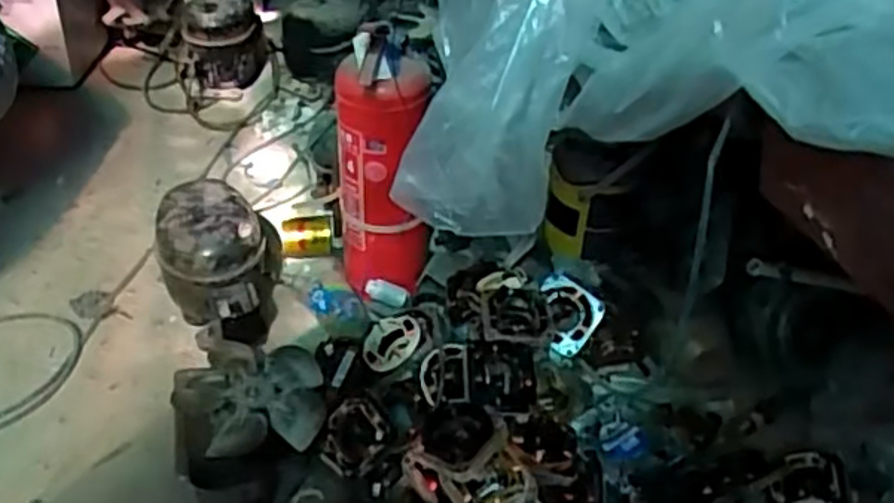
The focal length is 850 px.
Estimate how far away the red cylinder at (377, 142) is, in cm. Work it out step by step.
Endpoints: (384, 22), (384, 283)
Physical size ~ 35.7 cm
Apparent size = 283 - 22 = 261 px
Depth = focal length * physical size / apparent size = 850 * 35.7 / 261 = 116.3 cm
